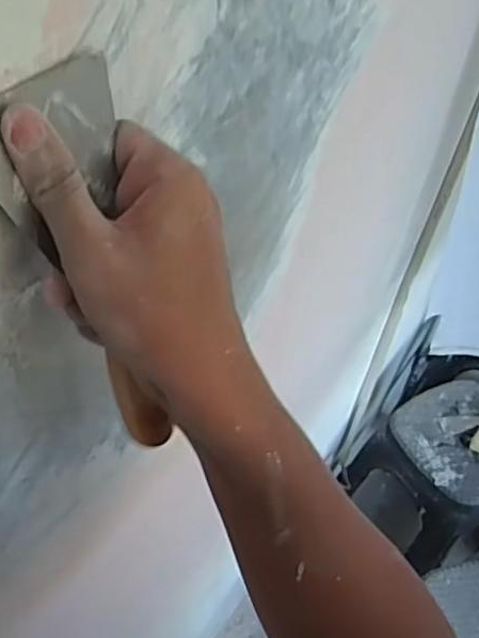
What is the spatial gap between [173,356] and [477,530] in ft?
5.81

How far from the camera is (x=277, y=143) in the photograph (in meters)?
0.47

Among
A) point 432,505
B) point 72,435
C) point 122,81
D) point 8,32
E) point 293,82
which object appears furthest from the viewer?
point 432,505

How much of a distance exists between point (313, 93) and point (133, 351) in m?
0.30

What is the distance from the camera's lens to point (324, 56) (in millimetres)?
467

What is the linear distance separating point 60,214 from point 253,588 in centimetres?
21.4

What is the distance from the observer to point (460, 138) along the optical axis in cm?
89.5

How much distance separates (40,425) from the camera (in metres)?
0.36

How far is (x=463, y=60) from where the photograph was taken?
784mm

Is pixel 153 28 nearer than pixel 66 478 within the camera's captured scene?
Yes

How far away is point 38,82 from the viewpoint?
0.817 ft

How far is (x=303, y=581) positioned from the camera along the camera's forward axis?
0.29m

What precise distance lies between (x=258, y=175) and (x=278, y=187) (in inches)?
1.72

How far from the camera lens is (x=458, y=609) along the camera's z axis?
3.873 feet

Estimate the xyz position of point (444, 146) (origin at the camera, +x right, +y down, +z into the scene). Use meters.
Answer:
(0.257, -0.213, 0.888)

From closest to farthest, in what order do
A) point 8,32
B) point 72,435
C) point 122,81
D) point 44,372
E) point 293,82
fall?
point 8,32, point 122,81, point 44,372, point 72,435, point 293,82

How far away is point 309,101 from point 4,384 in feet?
0.98

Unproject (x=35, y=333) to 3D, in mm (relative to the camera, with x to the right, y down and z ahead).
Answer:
(-102, 7, 315)

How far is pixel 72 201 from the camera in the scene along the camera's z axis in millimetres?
241

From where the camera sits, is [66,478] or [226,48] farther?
[66,478]

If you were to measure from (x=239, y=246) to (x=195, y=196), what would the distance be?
0.23 meters

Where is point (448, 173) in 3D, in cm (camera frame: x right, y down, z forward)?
(28.7, -19.6, 96.4)
